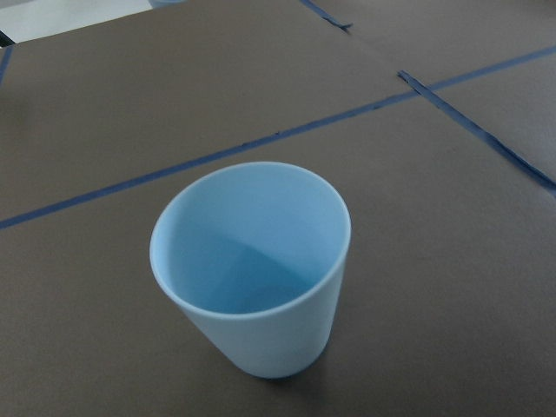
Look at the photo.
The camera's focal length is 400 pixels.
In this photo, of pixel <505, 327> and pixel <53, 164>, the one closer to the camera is pixel <505, 327>.
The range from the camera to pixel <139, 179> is 318 millimeters.
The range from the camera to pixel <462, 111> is 325 millimeters.
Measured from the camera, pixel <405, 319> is 210 millimeters away.
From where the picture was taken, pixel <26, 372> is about 217 millimeters away.
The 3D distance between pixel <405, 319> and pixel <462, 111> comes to 197 millimeters.
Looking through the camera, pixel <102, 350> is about 220 millimeters away.
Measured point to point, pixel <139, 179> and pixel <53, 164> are 91 millimeters apart.
